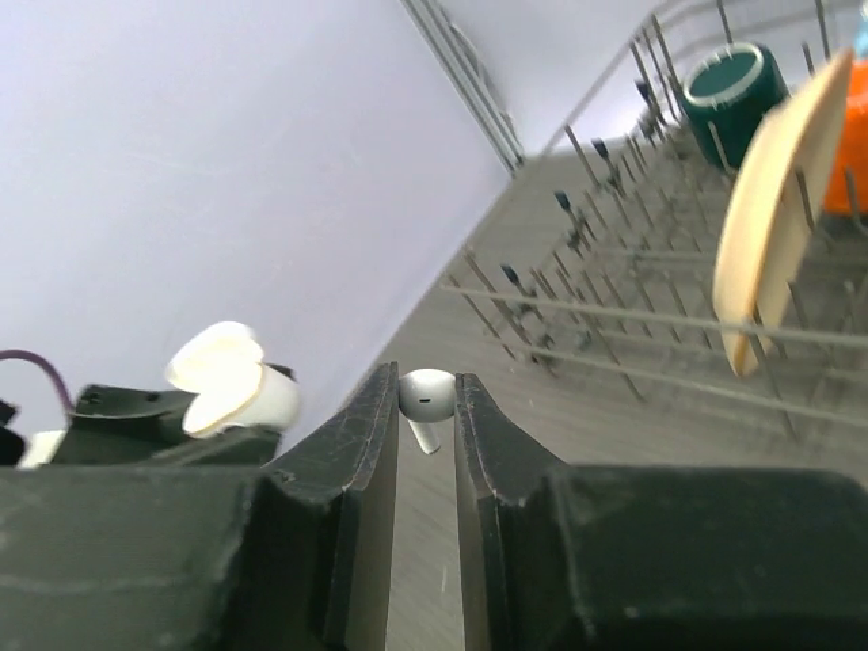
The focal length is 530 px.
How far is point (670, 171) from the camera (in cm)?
61.9
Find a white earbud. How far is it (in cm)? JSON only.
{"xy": [426, 389], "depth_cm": 14.3}
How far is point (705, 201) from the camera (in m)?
0.557
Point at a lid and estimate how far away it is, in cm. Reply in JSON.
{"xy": [224, 345], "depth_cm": 21.7}
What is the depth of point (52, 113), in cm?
55.6
